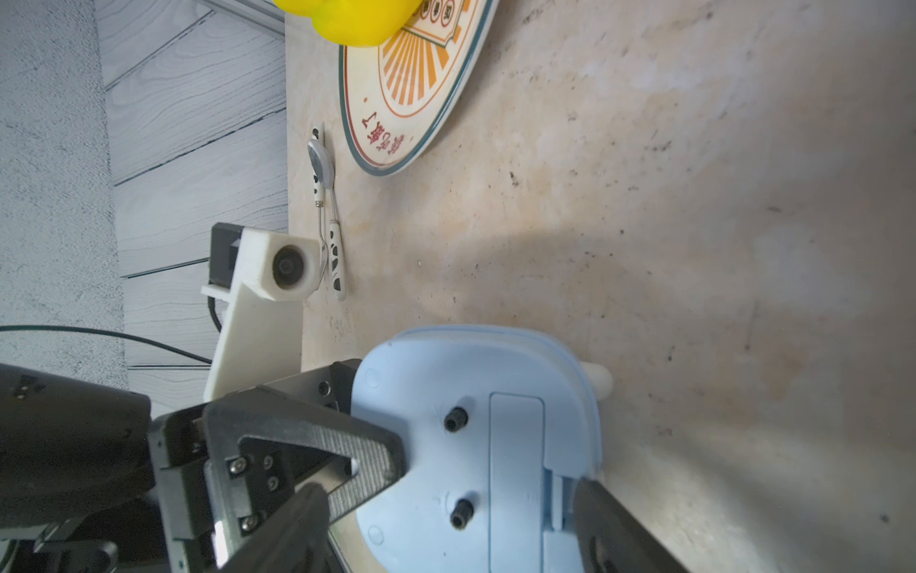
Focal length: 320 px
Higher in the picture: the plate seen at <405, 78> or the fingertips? the plate seen at <405, 78>
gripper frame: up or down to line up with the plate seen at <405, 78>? up
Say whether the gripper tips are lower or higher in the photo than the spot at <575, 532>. higher
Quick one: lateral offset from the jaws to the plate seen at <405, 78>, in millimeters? left by 33 millimeters
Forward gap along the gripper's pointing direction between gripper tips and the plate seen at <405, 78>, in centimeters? 18.5 centimeters
